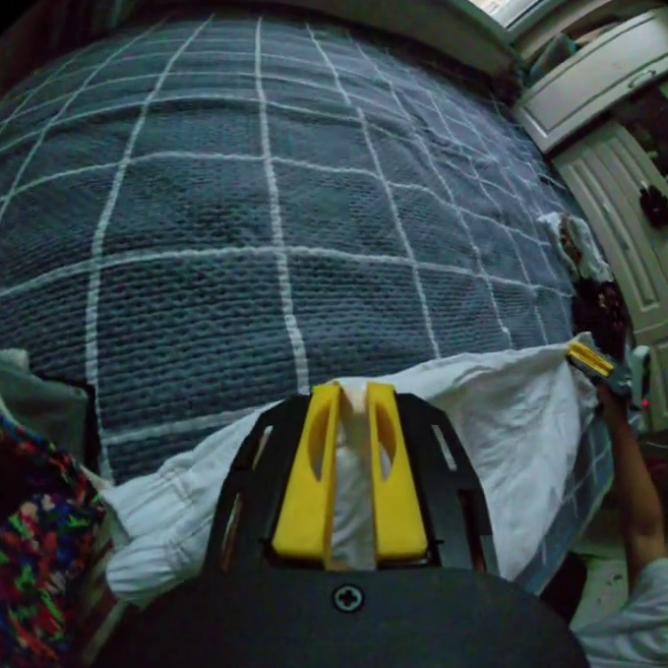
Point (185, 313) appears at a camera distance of 27.7 cm.
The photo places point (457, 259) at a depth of 52.3 cm.
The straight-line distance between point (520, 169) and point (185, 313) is 145.7 cm.
